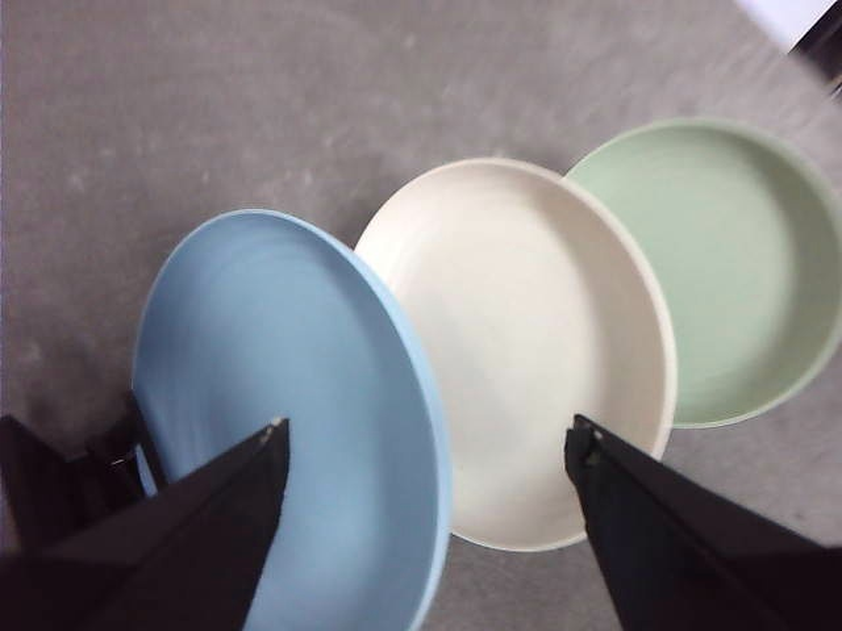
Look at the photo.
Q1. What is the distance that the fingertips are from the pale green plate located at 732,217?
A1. My estimate: 0.337 meters.

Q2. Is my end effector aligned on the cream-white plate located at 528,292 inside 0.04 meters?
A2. no

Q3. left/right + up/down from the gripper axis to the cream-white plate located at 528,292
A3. Go 0.051 meters to the right and 0.026 meters down.

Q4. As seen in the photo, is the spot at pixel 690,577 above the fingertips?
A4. No.

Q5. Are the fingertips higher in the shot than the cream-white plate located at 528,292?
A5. No.

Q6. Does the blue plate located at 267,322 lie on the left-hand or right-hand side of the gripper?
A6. From what I can see, left.

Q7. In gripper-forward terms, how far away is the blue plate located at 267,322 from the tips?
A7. 0.150 meters more.

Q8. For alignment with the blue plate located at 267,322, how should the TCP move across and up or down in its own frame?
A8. The alignment correction needed for the blue plate located at 267,322 in the gripper frame is 0.077 meters to the left and 0.030 meters down.

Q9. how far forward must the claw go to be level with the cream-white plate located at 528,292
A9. 0.183 meters from the fingertips.

